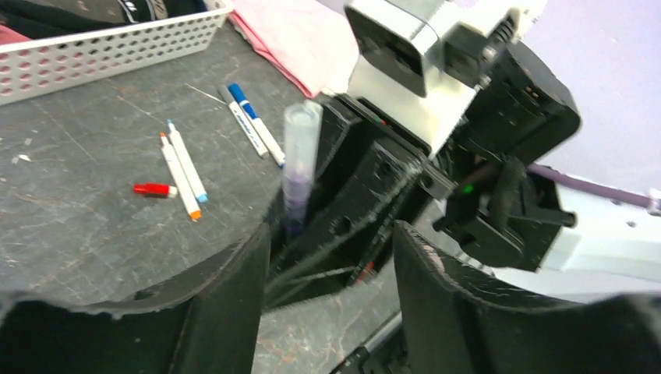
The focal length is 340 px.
[request] Can the camera see the basket right now? (Y/N)
[reply] Y
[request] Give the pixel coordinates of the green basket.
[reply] I can't spot any green basket.
